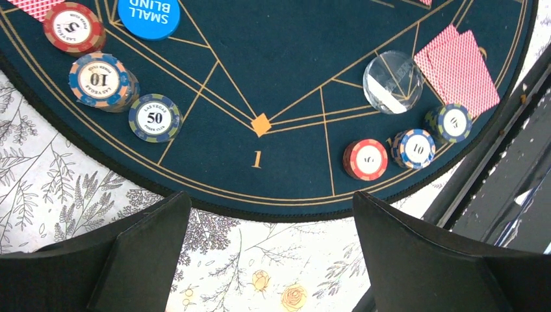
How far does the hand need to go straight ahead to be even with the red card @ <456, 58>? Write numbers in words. Twenty centimetres
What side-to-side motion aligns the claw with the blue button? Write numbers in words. Left eleven centimetres
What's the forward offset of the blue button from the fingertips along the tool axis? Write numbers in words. Seventeen centimetres
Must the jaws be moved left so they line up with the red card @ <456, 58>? No
